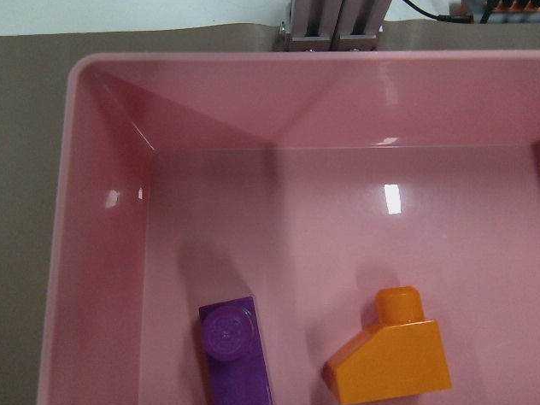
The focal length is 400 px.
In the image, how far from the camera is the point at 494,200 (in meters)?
0.28

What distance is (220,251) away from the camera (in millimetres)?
268

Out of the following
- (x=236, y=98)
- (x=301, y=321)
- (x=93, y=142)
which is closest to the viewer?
(x=93, y=142)

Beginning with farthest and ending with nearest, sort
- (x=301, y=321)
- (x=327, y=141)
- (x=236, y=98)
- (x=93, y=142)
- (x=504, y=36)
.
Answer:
(x=504, y=36) > (x=327, y=141) > (x=301, y=321) > (x=236, y=98) > (x=93, y=142)

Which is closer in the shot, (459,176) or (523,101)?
(523,101)

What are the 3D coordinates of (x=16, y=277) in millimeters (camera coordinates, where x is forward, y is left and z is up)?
(264, 169, -50)

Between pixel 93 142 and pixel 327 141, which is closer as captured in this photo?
pixel 93 142

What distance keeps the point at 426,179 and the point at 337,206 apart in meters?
0.07

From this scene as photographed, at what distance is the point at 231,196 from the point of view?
0.908ft

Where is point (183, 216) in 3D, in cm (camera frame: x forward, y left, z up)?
(27.3, 6.0, -1.0)

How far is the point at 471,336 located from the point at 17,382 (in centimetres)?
29.1

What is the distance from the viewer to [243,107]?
0.758 feet

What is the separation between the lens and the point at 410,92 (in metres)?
0.22

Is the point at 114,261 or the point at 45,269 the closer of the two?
the point at 114,261

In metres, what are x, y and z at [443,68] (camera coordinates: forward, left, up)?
(0.199, -0.087, 0.067)

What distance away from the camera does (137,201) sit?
257 millimetres

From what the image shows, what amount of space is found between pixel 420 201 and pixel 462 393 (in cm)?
12.6

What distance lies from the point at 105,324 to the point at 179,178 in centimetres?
11.1

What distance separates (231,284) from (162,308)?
0.153 ft

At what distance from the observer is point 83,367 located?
0.18m

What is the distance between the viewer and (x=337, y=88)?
214 millimetres

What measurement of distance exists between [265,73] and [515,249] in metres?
0.21

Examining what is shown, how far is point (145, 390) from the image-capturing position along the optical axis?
0.25 meters
